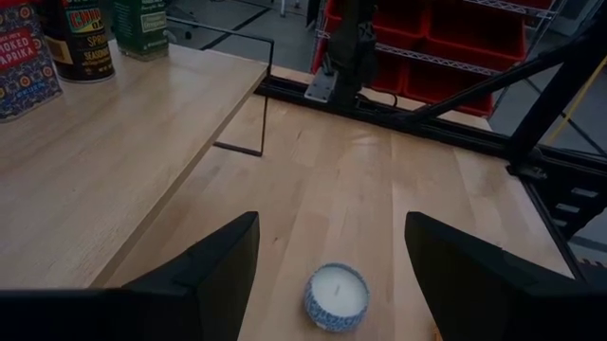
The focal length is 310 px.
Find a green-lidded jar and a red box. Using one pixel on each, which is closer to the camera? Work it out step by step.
Green-lidded jar: at (139, 14), depth: about 32.1 cm
Red box: at (475, 36), depth: about 181.8 cm
Depths: 32.1 < 181.8
Closer to the camera: green-lidded jar
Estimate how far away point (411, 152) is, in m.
0.582
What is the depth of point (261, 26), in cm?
371.7
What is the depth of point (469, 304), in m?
0.072
